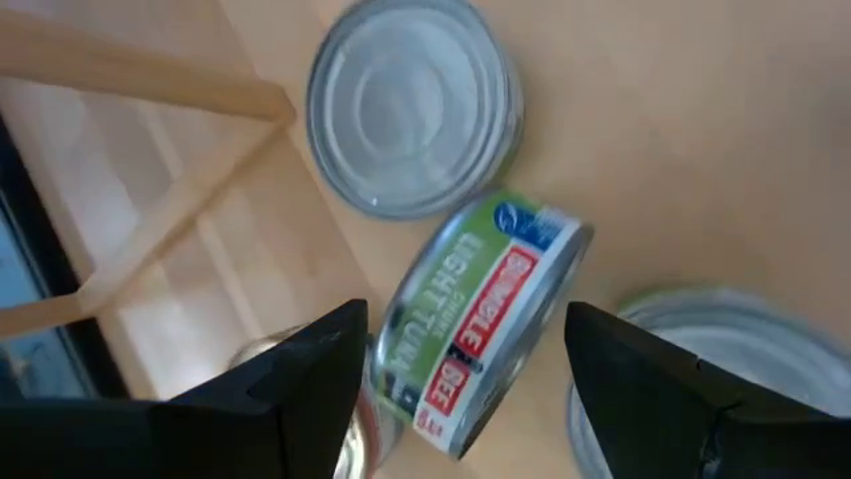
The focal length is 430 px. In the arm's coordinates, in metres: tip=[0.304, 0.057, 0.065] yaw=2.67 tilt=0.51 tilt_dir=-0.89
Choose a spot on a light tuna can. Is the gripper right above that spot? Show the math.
Light tuna can: pixel (472, 326)
Going straight down, the gripper lands at: (469, 319)
Gap right in the picture ≈ 0.002 m
Gap up in the picture ≈ -0.001 m
Picture right, in the arm's axes = (cos(yaw), sin(yaw)) = (cos(2.67), sin(2.67)) = (-0.891, 0.454)
Picture up, in the arm's axes = (-sin(yaw), cos(yaw)) = (-0.454, -0.891)
Move = gap right * picture right + gap up * picture up = 0.002 * (-0.891, 0.454) + (-0.001) * (-0.454, -0.891) = (-0.001, 0.002) m
Goal = tip + move = (0.304, 0.057) + (-0.001, 0.002) = (0.303, 0.059) m
Length of the move = sqrt((-0.001)^2 + 0.002^2) = 0.002 m
Lined up (within 0.02 m)? 0.002 < 0.02, so yes
